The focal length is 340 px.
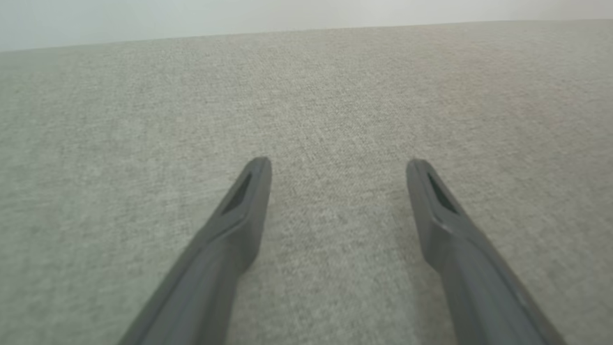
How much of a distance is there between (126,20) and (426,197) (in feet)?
1.346

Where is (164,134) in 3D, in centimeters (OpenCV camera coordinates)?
(-7.3, -2.0, 17.8)

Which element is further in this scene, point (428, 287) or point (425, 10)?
point (425, 10)

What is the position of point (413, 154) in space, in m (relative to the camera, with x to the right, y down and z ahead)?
(0.055, -0.010, 0.169)

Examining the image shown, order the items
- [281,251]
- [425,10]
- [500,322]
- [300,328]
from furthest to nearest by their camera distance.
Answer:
[425,10]
[281,251]
[300,328]
[500,322]

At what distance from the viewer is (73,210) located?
0.450ft

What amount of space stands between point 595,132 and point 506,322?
0.602 ft

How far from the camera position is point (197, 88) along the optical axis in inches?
8.68

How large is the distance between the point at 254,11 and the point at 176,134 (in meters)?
0.306

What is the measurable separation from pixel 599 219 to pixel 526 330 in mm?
59

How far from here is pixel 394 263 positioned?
0.120 meters

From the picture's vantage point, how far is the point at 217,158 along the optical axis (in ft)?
0.537

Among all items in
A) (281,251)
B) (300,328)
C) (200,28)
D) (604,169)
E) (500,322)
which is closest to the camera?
(500,322)

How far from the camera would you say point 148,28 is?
1.299 ft

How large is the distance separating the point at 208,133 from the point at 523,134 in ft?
0.585

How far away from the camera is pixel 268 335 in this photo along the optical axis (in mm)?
101

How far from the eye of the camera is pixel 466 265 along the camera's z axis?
0.091 meters

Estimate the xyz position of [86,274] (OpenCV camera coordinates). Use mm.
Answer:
(-73, 34, 115)

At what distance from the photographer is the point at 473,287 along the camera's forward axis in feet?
0.281

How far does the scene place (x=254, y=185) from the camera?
11.9 centimetres

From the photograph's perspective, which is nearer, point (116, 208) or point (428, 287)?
point (428, 287)

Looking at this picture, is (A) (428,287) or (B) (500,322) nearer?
(B) (500,322)
